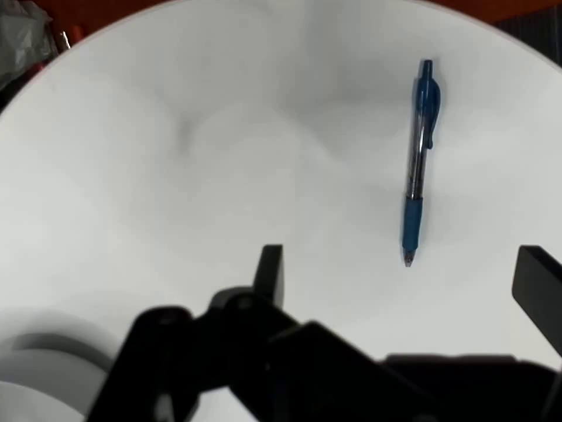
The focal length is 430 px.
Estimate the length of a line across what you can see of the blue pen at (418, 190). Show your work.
True size ≈ 14.7 cm
Edge pixels: (411, 263), (431, 61)
Apparent size = √((431 − 411)² + (263 − 61)²) = 203 px
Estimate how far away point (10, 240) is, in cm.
33.6
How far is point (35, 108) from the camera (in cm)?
28.8
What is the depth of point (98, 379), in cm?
35.2
